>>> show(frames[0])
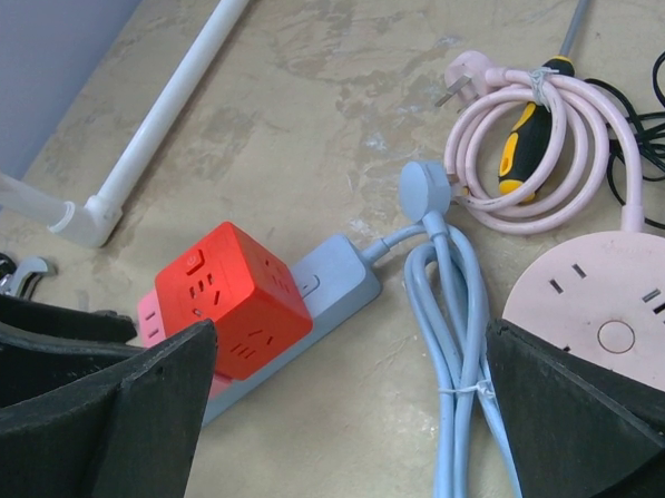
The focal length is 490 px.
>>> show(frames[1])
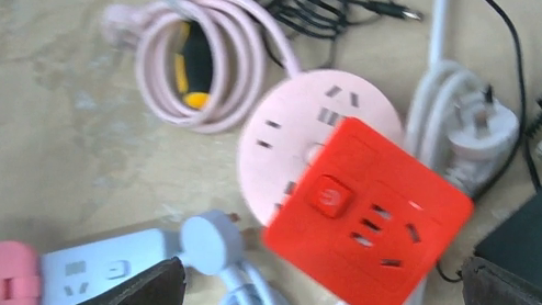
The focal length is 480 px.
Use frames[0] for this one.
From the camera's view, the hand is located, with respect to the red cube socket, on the right.
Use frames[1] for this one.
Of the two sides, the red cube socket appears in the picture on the right.
